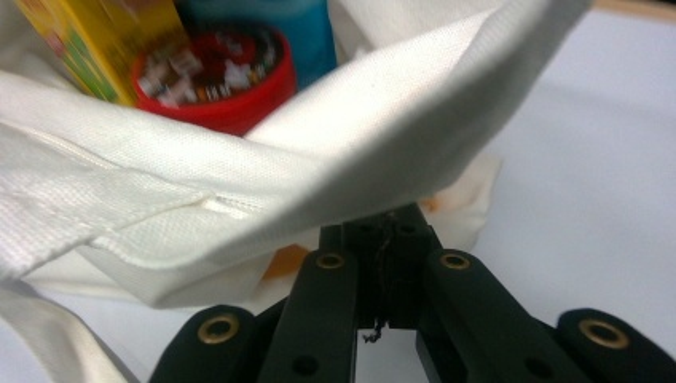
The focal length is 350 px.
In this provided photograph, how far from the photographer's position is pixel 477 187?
0.14 m

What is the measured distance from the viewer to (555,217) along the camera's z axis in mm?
172

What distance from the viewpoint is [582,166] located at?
0.19m

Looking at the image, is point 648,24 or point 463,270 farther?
point 648,24

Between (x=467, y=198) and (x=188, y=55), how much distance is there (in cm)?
12.3

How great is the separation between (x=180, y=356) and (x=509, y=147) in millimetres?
199

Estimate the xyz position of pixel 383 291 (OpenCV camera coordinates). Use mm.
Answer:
(11, 24, 83)

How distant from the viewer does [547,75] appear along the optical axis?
0.24 m

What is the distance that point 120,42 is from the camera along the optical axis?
143 millimetres

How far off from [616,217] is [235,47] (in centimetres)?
19.6

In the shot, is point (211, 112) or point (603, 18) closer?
point (211, 112)

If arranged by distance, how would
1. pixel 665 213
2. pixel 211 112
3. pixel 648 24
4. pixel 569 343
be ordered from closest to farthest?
pixel 569 343
pixel 211 112
pixel 665 213
pixel 648 24

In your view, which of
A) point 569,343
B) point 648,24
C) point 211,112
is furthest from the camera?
point 648,24

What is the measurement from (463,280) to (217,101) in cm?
10.0

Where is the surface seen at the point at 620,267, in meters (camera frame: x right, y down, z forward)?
(0.129, 0.034, 0.156)

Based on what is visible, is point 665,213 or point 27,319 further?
point 665,213

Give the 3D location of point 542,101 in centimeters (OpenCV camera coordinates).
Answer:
(13.4, -5.9, 22.3)

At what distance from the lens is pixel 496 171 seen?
0.470 ft

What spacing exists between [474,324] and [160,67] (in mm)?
140

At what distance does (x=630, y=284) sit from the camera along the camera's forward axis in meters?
0.15

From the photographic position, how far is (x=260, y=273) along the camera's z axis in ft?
0.35

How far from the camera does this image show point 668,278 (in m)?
0.15

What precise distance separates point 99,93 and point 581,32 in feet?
1.09
